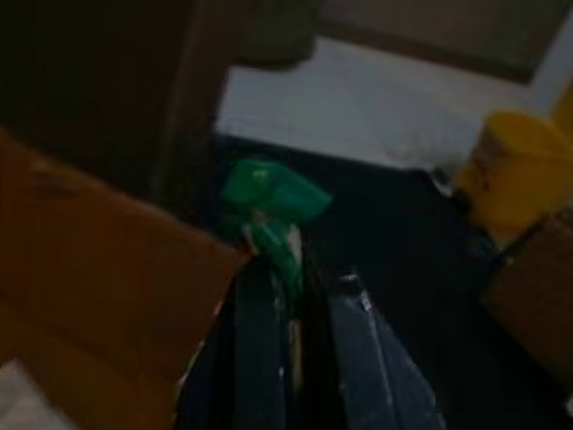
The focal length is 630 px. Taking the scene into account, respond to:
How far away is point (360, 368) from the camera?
0.07 meters

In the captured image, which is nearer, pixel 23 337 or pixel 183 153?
pixel 23 337

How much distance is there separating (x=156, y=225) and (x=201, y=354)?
34.5 cm

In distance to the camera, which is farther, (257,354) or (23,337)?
(23,337)

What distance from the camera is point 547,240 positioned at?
1131mm

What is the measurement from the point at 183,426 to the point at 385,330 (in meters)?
0.03

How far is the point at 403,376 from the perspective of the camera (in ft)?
0.24

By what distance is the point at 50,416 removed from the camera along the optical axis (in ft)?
1.34

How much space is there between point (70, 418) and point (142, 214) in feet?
0.53

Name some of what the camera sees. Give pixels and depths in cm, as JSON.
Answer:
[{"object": "small green scrap", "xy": [271, 197], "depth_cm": 10.0}]

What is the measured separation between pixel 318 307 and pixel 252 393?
0.060 feet

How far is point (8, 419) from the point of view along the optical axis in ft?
1.29

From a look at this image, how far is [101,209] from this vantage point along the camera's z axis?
16.75 inches

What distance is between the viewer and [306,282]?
0.303 feet

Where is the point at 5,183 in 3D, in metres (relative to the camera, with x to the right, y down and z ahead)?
(-0.204, -0.023, 0.441)

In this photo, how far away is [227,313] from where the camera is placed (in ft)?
0.27

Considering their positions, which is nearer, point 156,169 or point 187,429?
point 187,429

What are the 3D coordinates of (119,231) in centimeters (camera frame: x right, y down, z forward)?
(-11.5, 1.1, 42.8)
